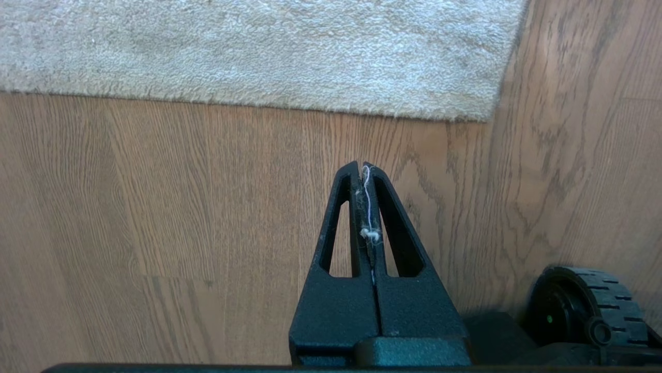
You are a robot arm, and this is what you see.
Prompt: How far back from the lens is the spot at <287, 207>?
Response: 475 millimetres

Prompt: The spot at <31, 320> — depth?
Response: 606 millimetres

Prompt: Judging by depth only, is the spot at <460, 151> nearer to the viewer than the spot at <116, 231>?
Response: yep

